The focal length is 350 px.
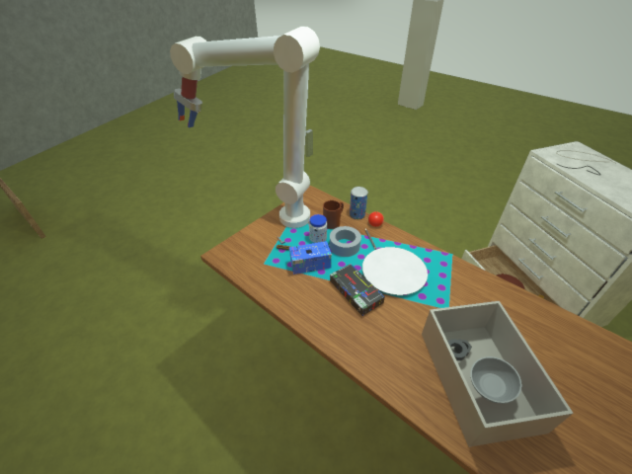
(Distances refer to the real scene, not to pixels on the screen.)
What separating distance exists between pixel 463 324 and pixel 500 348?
10.9cm

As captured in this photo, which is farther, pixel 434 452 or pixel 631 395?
pixel 434 452

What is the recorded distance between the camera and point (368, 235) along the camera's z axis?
1333 millimetres

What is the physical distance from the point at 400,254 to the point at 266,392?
960 millimetres

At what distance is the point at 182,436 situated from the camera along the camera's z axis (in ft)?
4.978

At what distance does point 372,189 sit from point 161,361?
1992mm

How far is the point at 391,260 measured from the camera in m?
1.241

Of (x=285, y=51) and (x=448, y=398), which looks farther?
(x=285, y=51)

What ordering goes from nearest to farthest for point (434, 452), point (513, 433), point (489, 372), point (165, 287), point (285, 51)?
point (513, 433) → point (489, 372) → point (285, 51) → point (434, 452) → point (165, 287)

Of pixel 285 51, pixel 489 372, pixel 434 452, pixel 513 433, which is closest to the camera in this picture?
pixel 513 433

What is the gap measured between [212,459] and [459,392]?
1.146 metres

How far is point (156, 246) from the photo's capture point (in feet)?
7.929

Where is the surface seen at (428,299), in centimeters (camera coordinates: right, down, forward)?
(36.0, 20.1, 111.5)

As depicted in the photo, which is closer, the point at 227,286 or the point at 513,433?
the point at 513,433

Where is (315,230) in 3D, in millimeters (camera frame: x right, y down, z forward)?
(-2, -23, 1267)

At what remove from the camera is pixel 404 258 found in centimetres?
124.0

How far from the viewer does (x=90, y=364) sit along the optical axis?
177.0cm

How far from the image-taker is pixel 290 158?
1194 millimetres

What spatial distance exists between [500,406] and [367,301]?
0.425 meters

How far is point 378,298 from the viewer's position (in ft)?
3.531

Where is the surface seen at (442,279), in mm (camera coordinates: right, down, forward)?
(430, 145, 1175)

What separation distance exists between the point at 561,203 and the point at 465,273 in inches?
34.23

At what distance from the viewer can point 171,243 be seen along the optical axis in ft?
7.998
